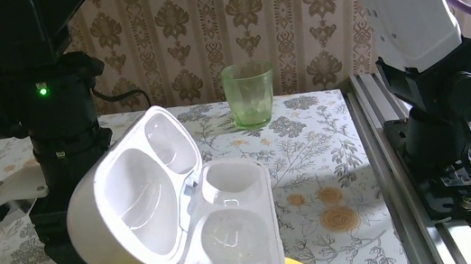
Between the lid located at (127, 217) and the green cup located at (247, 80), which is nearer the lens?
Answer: The lid is closer.
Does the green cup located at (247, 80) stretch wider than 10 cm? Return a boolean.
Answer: false
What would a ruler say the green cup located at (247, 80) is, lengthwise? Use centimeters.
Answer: Looks like 11.6 cm.
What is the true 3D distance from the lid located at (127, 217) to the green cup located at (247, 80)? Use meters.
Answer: Approximately 0.475 m.
